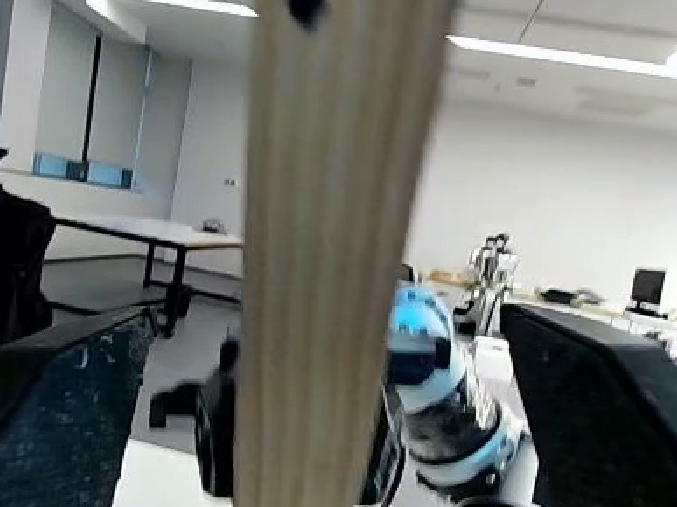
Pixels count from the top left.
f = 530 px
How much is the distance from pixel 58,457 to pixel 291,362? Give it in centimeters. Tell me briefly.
4.0 cm
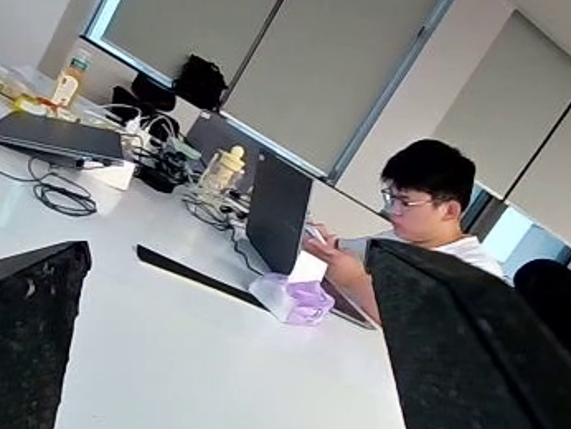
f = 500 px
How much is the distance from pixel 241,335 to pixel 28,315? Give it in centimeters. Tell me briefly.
59.4 cm
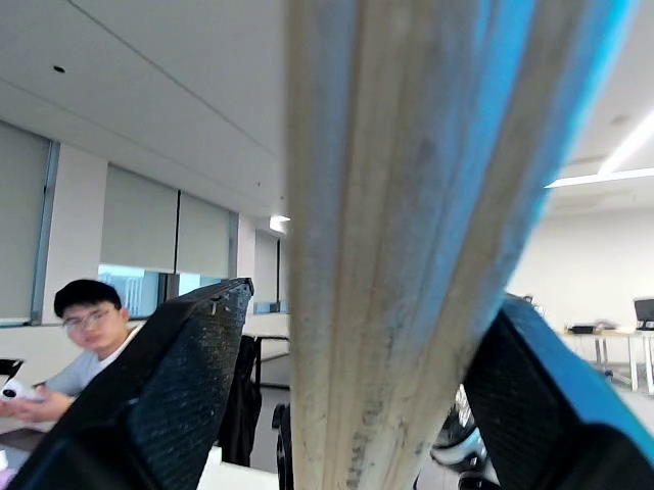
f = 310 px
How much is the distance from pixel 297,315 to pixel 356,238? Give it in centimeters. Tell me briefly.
2.3 cm
